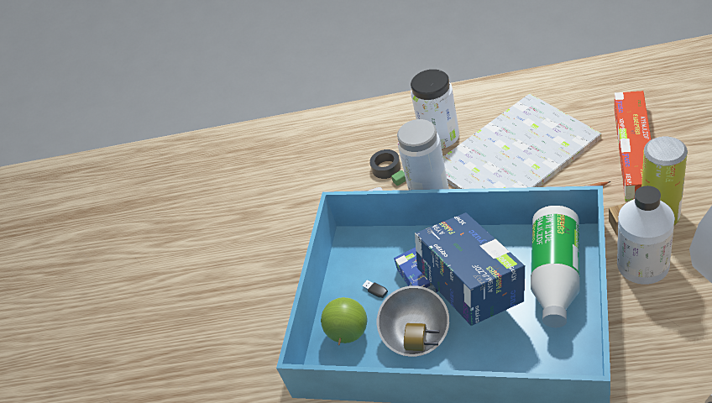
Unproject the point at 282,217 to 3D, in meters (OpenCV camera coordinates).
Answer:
(-0.117, 0.025, 1.308)

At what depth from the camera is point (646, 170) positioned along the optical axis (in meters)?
1.073

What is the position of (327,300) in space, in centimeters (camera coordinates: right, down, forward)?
(-4.1, 14.1, 117.2)

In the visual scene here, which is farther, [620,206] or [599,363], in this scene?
[620,206]

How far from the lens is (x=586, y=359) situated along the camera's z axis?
1.022 metres

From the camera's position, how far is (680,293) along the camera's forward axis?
1061mm

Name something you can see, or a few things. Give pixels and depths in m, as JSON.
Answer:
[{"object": "box", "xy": [470, 268], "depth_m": 1.023}]

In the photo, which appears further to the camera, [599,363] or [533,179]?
[533,179]

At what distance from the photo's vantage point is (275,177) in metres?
1.373

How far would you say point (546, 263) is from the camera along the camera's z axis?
1.059 meters

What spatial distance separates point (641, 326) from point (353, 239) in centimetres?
42.9

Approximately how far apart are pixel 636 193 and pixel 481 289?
0.226 m

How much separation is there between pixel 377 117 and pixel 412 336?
487mm

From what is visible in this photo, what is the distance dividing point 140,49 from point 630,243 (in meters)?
2.537

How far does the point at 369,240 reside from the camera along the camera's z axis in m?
1.231

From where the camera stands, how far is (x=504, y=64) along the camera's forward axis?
8.730 ft

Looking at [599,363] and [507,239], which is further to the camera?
[507,239]

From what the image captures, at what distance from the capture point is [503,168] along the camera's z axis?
4.140 ft
